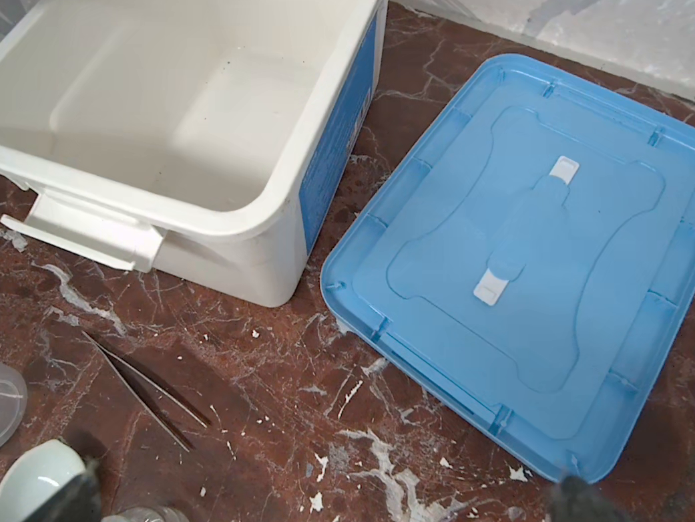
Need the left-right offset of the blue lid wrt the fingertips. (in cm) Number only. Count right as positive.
+17.1

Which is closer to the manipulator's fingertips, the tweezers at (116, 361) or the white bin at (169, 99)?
tweezers

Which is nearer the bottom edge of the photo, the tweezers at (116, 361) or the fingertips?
the fingertips

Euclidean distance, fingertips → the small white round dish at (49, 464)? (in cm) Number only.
32.3

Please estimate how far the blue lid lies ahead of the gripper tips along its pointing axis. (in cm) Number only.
26.8

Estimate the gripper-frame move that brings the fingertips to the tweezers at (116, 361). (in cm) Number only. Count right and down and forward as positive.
(-16.8, +17.2, +23.8)

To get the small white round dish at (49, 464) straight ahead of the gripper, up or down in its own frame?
down

